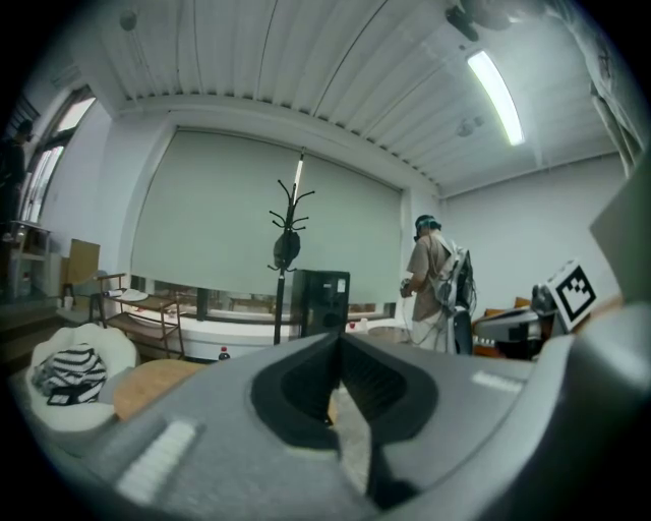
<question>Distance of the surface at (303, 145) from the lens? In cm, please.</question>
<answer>The surface at (303, 145) sits about 162 centimeters away.</answer>
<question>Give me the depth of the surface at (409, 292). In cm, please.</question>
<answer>I'd estimate 109 centimeters.</answer>
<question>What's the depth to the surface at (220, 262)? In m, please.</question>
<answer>Close to 1.27 meters.</answer>
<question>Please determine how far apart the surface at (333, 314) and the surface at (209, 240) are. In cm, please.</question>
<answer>My estimate is 132 centimeters.</answer>
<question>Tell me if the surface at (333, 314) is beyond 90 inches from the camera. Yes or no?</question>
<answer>No</answer>
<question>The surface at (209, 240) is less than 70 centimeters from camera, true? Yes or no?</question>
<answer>No</answer>
